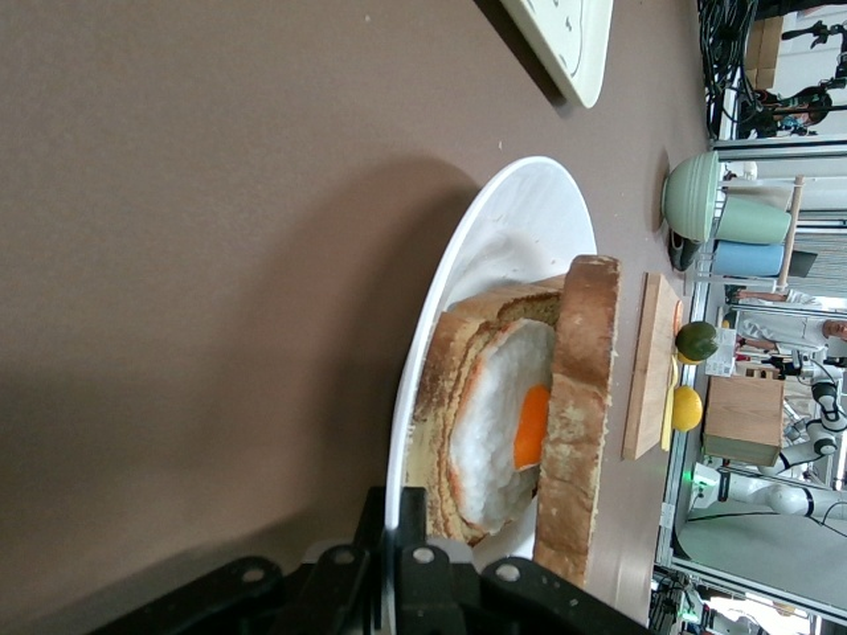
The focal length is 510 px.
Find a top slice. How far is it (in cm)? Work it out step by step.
Position in the image: (582, 397)
Edge pixels: (550, 417), (606, 423)
Span in the image = √((606 - 550)² + (423 - 417)²) = 56 px
Actual span ≈ 1.8 cm
Distance from the camera = focal length · actual span / span in the image = 510 · 1.8 / 56 = 16.4 cm
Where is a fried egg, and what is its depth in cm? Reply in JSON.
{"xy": [510, 423], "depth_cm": 18.1}
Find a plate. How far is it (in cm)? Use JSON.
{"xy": [510, 232], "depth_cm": 21.7}
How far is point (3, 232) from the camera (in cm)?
8.6
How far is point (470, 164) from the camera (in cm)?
22.2
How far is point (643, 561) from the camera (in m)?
0.959
